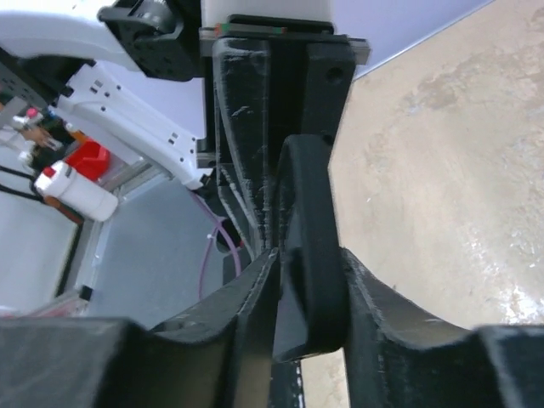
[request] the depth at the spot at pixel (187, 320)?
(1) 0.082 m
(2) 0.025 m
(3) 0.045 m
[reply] (1)
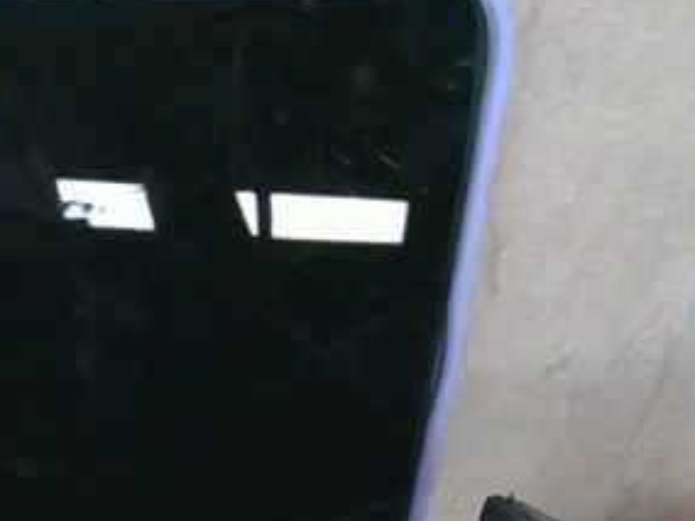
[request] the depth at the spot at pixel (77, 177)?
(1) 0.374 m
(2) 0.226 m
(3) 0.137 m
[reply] (3)
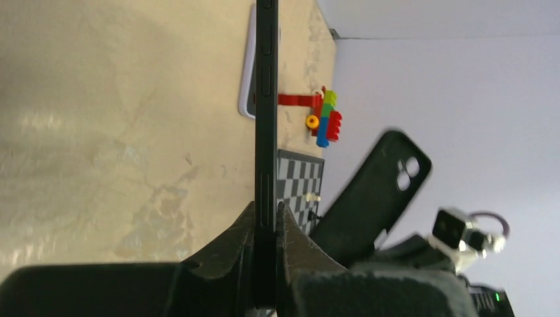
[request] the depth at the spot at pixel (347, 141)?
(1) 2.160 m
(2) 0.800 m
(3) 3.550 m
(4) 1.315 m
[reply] (2)
